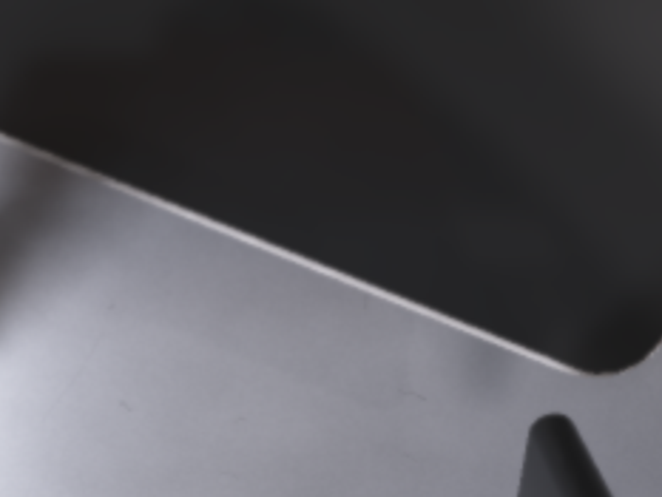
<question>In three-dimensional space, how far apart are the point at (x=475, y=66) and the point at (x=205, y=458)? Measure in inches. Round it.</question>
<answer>3</answer>
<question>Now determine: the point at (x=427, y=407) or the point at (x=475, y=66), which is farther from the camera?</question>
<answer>point at (x=427, y=407)</answer>
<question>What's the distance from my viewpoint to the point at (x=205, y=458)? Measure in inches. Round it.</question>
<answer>7</answer>
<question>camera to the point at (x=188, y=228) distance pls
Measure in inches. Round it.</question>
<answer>6</answer>
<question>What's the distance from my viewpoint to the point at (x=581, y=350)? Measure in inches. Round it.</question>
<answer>6</answer>
